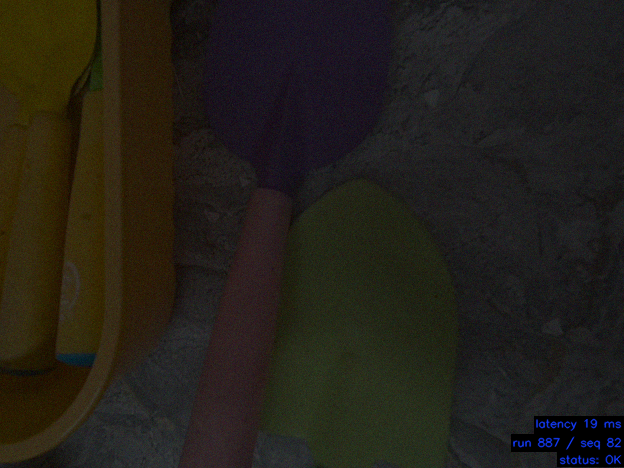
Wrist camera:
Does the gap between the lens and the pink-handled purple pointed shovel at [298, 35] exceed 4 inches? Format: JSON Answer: {"answer": true}
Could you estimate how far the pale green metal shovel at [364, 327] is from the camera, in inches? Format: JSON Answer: {"answer_in": 6.8}
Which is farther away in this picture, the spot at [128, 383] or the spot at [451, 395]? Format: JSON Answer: {"answer": "spot at [128, 383]"}
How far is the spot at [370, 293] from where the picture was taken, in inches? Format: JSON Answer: {"answer_in": 6.7}
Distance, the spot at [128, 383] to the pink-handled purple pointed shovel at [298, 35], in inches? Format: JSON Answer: {"answer_in": 6.2}
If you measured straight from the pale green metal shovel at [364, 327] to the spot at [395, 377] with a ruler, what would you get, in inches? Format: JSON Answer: {"answer_in": 0.8}
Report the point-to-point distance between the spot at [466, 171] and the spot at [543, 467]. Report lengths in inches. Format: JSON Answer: {"answer_in": 4.0}
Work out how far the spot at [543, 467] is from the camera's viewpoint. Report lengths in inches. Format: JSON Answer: {"answer_in": 6.5}
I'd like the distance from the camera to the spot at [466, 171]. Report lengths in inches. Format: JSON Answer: {"answer_in": 6.8}
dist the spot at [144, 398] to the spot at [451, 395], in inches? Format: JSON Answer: {"answer_in": 5.1}
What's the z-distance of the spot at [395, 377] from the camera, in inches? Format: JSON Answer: {"answer_in": 6.5}
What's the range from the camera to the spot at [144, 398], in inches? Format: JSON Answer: {"answer_in": 7.4}
